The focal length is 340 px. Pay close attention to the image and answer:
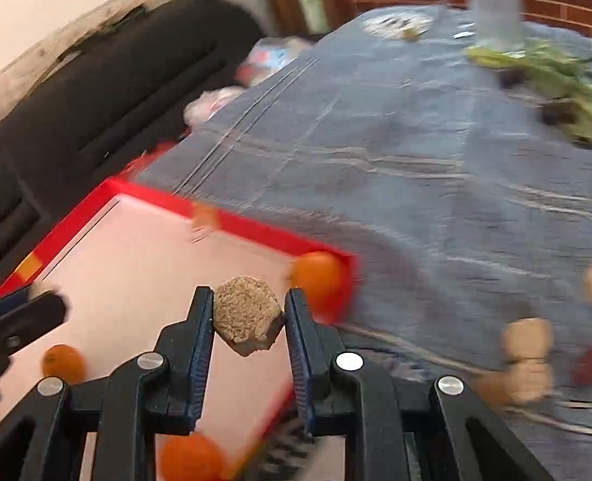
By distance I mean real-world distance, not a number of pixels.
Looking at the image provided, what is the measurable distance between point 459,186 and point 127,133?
91.8cm

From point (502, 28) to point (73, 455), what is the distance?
523mm

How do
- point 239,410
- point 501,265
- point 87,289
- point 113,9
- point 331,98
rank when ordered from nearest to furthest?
point 239,410 → point 501,265 → point 87,289 → point 331,98 → point 113,9

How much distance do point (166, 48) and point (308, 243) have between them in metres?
1.03

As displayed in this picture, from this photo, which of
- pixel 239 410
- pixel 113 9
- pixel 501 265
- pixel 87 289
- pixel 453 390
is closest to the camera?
pixel 453 390

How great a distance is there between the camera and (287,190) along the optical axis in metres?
0.28

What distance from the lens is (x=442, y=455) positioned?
5.8 centimetres

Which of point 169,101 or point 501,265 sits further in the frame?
point 169,101

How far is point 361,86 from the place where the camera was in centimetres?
37.3

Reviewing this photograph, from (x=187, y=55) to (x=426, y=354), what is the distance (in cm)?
112.4

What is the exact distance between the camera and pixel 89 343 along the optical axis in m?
0.21

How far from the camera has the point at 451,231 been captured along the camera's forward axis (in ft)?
0.71

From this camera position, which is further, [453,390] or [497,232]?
[497,232]

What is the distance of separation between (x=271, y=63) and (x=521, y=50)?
2.429 ft

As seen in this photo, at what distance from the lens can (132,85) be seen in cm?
86.0

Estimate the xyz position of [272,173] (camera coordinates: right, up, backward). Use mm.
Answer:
(-21, 60, -303)

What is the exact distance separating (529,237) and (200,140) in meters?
0.33

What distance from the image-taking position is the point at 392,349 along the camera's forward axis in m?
0.18

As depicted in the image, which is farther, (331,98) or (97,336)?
(331,98)

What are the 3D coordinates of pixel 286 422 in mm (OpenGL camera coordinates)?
(-2, -98, -164)

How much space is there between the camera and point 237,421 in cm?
16.4

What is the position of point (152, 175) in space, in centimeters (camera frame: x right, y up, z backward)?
(-15.4, 6.9, -33.6)

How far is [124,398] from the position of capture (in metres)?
0.06
